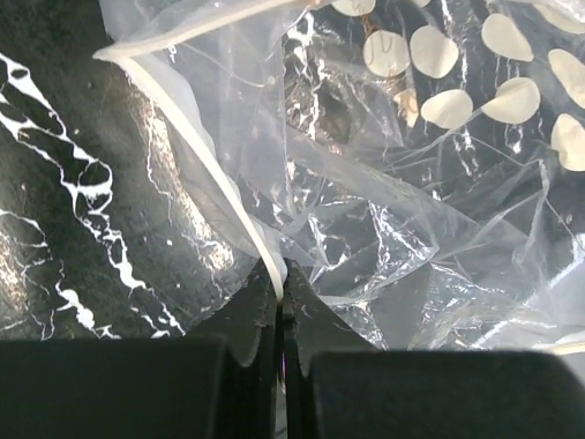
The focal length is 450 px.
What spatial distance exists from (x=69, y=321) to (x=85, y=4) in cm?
17.6

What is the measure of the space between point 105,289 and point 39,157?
3.33 inches

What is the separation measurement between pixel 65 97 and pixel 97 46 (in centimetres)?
3.2

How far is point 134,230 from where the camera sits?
26.7 centimetres

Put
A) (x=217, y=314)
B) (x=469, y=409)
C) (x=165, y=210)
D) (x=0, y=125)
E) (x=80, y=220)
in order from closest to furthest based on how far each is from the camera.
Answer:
(x=469, y=409) → (x=217, y=314) → (x=0, y=125) → (x=80, y=220) → (x=165, y=210)

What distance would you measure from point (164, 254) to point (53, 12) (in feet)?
0.477

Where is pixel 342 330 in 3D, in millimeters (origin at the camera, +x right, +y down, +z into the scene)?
(10, 21, 88)

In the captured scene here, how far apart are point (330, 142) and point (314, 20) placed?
0.257 ft

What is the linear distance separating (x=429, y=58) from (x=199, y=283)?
0.722 feet

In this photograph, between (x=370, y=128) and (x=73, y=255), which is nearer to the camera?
(x=73, y=255)

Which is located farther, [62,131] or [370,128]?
[370,128]

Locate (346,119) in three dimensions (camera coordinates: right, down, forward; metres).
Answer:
(0.036, -0.067, 0.300)

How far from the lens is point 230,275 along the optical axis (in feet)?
1.004

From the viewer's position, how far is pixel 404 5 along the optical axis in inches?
11.66

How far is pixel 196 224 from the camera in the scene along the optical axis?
0.285 meters

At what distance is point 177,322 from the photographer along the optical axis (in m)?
0.296

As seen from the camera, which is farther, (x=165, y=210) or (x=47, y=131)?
(x=165, y=210)

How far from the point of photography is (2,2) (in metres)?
0.209

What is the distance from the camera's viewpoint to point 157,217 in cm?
27.2

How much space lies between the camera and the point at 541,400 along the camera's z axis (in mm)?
33

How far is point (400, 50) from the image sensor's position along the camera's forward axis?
0.994ft

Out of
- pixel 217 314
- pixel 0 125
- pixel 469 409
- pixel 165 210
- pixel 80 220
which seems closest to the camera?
pixel 469 409

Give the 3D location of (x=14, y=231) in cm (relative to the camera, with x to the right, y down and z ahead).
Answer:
(-14.8, 0.6, 23.7)
